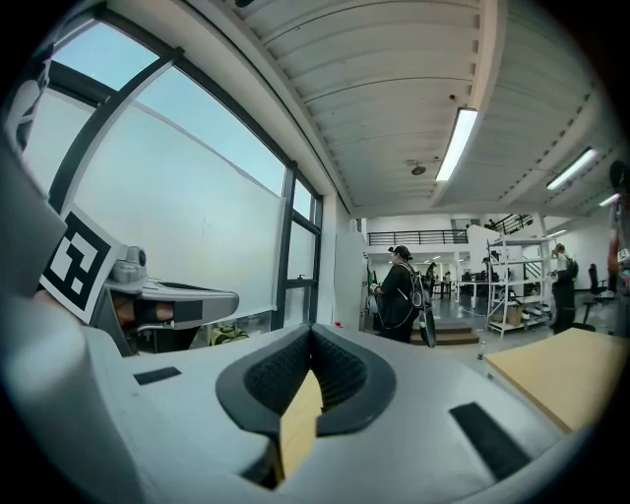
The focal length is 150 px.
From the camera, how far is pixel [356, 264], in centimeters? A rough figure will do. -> 211 centimeters or so.
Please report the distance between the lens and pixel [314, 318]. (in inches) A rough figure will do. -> The depth is 87 inches.
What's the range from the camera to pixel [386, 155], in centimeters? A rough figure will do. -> 177 centimeters, roughly.
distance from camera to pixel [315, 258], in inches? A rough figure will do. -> Approximately 92 inches.
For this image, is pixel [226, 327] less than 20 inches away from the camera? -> no
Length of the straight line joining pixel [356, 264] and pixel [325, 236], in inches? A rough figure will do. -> Best guess: 26 inches.
